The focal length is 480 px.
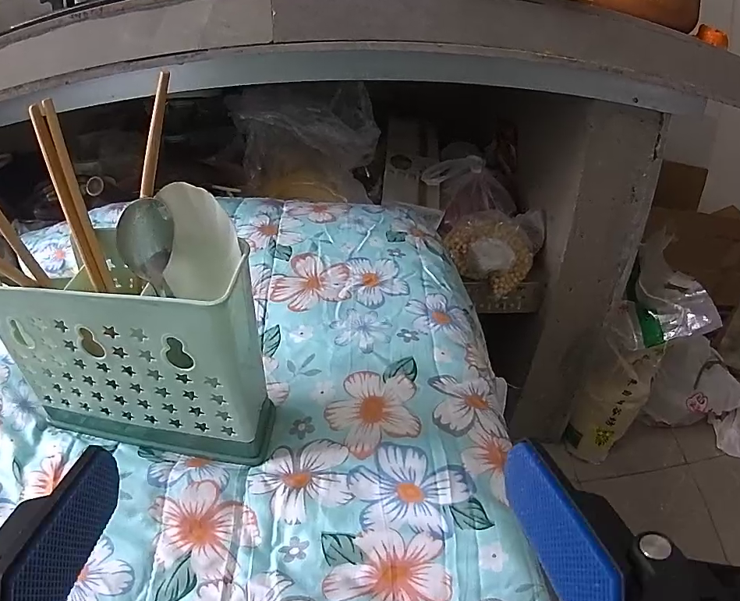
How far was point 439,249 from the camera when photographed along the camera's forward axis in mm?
541

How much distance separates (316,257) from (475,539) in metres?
0.302

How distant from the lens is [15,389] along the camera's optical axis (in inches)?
12.55

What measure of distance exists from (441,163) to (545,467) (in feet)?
2.429

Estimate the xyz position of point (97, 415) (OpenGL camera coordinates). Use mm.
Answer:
(-195, -83, -299)

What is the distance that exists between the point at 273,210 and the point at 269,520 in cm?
35.6

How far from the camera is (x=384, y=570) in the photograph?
0.247 metres

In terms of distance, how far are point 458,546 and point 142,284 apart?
0.863ft

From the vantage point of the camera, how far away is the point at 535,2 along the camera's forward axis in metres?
0.408

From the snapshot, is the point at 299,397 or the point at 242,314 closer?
the point at 242,314

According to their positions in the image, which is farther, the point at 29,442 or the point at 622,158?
the point at 622,158

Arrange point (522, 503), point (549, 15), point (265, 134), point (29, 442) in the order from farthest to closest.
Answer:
point (265, 134) → point (549, 15) → point (29, 442) → point (522, 503)

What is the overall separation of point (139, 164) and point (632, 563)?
3.167 ft

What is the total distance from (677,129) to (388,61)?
1.035 meters

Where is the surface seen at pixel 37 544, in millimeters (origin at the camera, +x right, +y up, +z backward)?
(-58, -44, -62)

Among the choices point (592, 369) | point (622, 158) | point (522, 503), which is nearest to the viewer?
point (522, 503)

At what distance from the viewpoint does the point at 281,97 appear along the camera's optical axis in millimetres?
608

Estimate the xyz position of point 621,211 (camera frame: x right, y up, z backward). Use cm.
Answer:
(36.4, 12.7, -61.4)

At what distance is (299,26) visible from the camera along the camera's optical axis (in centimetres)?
41.3

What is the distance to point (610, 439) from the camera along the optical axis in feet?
2.820

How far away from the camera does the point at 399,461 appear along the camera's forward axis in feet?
0.989

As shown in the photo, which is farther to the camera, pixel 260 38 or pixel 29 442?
pixel 260 38

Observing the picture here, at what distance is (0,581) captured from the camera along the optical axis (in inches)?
2.01
